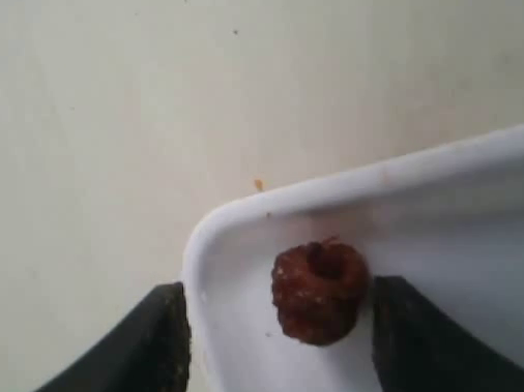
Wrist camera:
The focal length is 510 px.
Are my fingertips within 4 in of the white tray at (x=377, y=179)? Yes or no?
yes
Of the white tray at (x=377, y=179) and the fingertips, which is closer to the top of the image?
the white tray at (x=377, y=179)
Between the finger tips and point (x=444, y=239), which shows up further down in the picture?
the finger tips
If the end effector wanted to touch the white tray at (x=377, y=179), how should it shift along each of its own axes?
right: 0.9 in, up: 1.2 in, forward: 0.4 in
